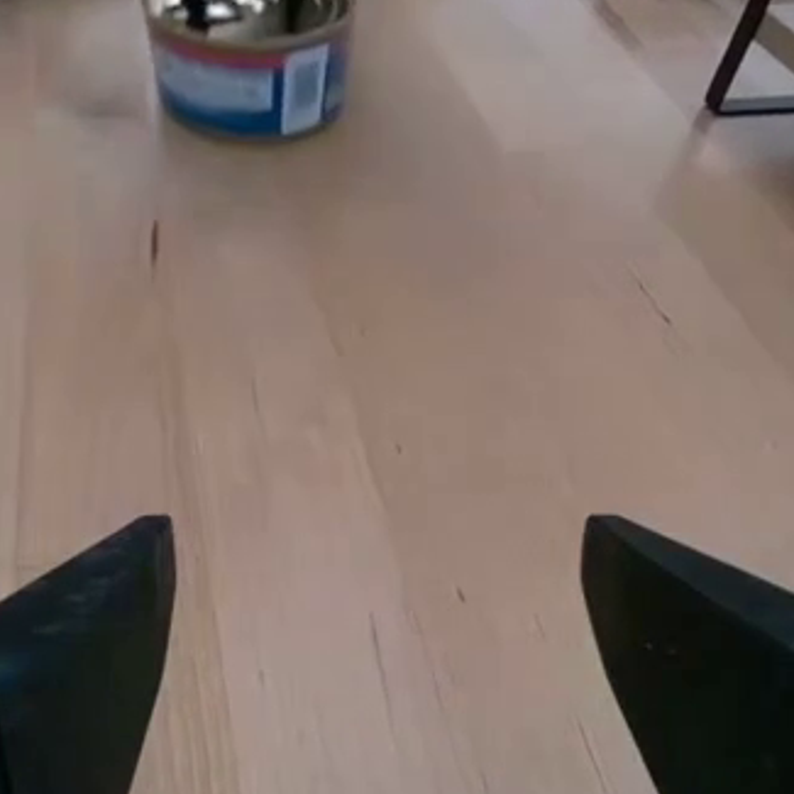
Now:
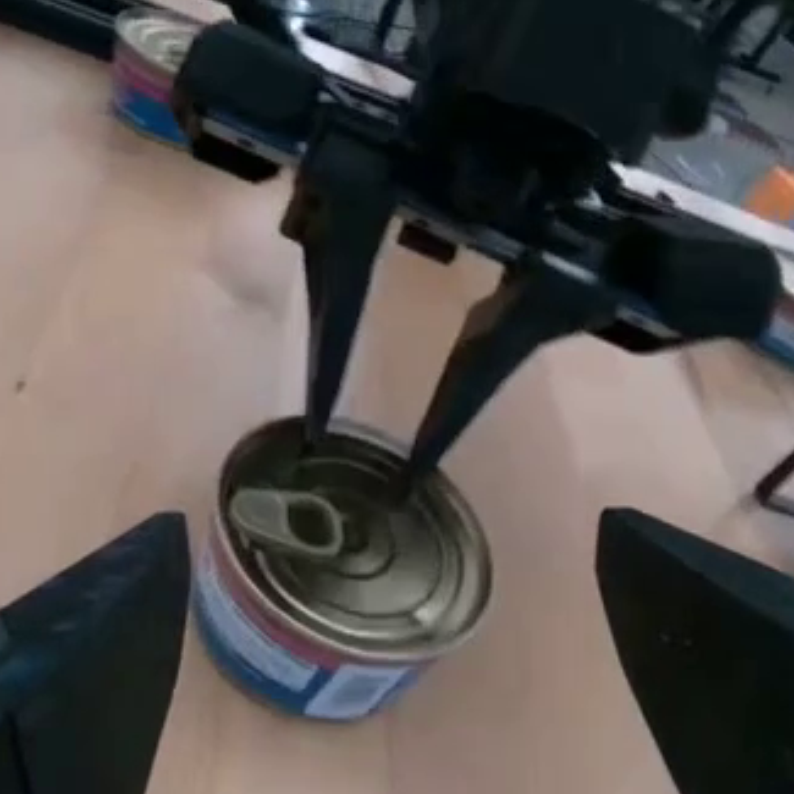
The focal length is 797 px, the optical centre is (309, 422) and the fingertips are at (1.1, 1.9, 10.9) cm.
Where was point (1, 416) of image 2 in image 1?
out of view
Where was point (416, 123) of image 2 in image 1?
out of view
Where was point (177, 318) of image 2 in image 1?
[32, 161]
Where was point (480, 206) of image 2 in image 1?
out of view
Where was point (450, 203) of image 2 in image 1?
out of view
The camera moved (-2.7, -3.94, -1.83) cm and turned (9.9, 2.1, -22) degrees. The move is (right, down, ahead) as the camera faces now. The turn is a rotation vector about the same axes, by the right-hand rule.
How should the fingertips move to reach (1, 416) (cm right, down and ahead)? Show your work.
In image 1: out of view, so can't triangulate
Estimated depth ≈ 26.7 cm
Right of the camera = (x − centre x) × depth ÷ focal length = (1 − 309) × 26.7 ÷ 797 = -10.3 cm
Down from the camera = (y − centre y) × depth ÷ focal length = (416 − 422) × 26.7 ÷ 797 = -0.2 cm
From the fingertips = (right, down, depth) − fingertips = (-10.3, -0.2, 26.7) − (1.1, 1.9, 10.9) = (-11.4, -2.1, 15.8) cm
Is that point where the fingertips would close? no
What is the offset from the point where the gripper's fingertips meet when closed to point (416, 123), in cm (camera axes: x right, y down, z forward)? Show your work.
In image 1: out of view, so can't triangulate
Estimated depth ≈ 24.2 cm
Right of the camera = (x − centre x) × depth ÷ focal length = (416 − 309) × 24.2 ÷ 797 = 3.2 cm
Down from the camera = (y − centre y) × depth ÷ focal length = (123 − 422) × 24.2 ÷ 797 = -9.1 cm
From the fingertips = (right, down, depth) − fingertips = (3.2, -9.1, 24.2) − (1.1, 1.9, 10.9) = (2.1, -11.0, 13.3) cm
Is that point where the fingertips would close? no
